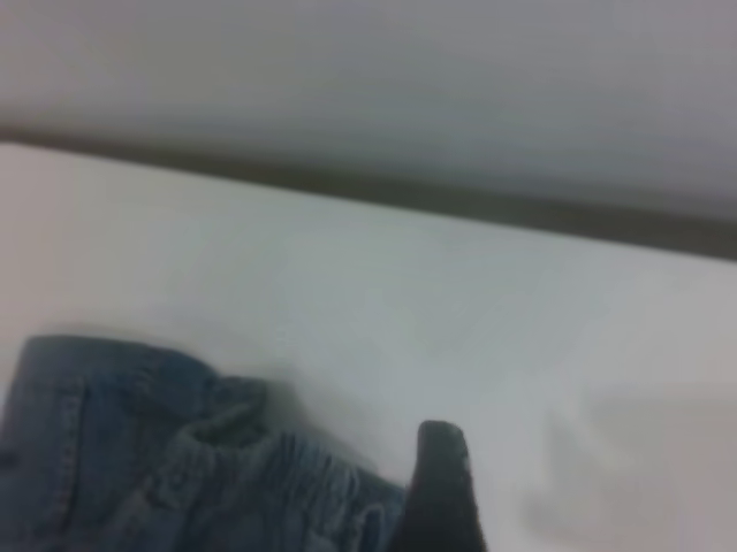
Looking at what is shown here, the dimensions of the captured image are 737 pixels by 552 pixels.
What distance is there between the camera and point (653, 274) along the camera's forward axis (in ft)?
1.564

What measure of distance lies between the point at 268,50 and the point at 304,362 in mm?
216

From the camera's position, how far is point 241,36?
0.446 metres

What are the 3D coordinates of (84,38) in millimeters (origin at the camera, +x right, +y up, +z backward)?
(-190, 168, -486)

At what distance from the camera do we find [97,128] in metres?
0.636

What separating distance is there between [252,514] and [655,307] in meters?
0.299

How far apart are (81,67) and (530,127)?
33.5 centimetres

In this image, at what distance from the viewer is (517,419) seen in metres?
0.467

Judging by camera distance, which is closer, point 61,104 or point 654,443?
point 654,443

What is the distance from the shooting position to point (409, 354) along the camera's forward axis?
1.615 ft

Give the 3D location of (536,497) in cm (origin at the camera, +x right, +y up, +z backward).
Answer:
(11.1, -13.8, -45.2)

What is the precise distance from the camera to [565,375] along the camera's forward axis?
469 millimetres

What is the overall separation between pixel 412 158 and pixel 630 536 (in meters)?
0.315

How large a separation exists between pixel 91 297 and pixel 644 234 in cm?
44.2

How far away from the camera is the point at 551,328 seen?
479 mm

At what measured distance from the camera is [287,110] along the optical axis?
1.745 feet

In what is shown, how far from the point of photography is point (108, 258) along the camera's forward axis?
0.559 m

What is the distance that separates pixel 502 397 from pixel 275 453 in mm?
155

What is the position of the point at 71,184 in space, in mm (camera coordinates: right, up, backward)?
(-240, 82, -584)
